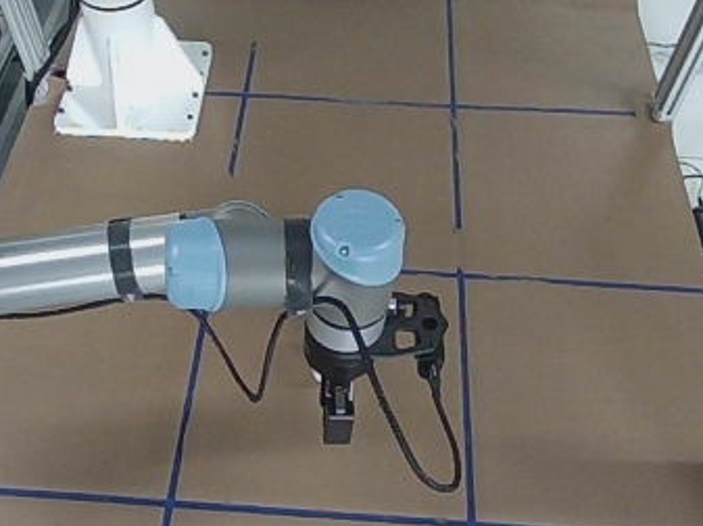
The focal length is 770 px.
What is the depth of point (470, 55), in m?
1.56
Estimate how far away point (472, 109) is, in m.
1.47
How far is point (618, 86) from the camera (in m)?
1.50
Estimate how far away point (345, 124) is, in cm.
144.3
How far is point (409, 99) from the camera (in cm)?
148.4
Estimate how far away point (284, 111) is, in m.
1.46
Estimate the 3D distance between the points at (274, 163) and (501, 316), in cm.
48.8
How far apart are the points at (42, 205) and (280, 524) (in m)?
0.69
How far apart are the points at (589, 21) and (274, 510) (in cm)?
122.6
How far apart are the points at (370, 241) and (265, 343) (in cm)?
58.4
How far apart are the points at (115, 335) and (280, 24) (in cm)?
80.5
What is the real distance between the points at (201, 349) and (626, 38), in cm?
110.1
